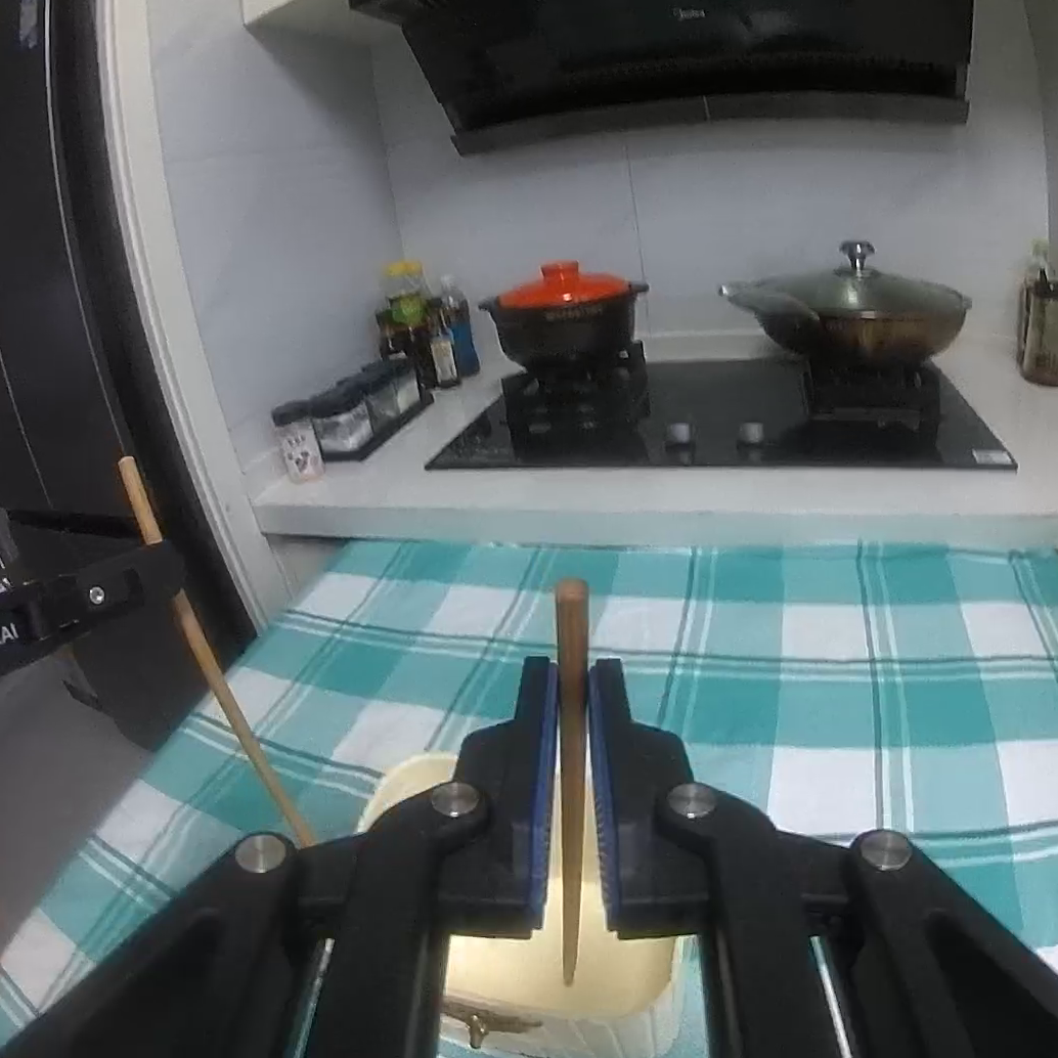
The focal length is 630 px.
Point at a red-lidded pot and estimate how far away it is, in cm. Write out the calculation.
Location: (565, 319)
Edge pixels: (503, 350), (633, 282)
Size in the image = √((633 - 503)² + (350 - 282)²) = 147 px
Physical size ≈ 20.9 cm
Depth = focal length · physical size / size in the image = 630 · 20.9 / 147 = 89.6 cm
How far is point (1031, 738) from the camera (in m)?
0.36
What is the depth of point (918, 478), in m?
0.61
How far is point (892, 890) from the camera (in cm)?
5.4
